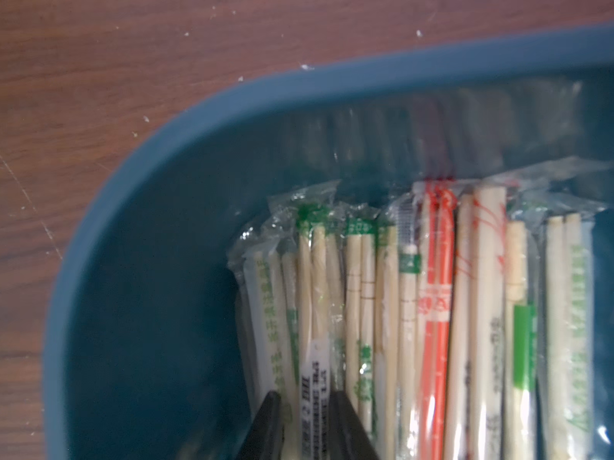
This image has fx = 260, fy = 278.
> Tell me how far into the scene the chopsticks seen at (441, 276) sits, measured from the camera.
8.5 cm
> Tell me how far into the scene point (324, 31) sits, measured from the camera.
10.5 cm
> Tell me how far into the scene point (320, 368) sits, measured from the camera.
8.6 cm
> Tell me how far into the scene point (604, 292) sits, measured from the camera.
9.5 cm
